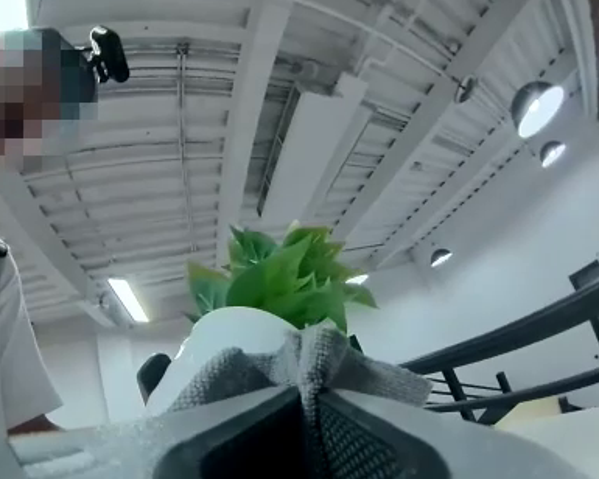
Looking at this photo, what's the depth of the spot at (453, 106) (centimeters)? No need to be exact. Somewhere near 204 centimeters.
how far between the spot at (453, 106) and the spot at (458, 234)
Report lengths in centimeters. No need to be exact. ~420 centimeters
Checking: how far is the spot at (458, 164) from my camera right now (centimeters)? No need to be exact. Estimated at 365 centimeters.
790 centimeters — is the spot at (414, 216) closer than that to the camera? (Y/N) Y
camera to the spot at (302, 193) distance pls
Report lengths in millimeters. About 2438 millimeters.
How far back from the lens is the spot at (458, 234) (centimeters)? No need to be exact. Maybe 526 centimeters.
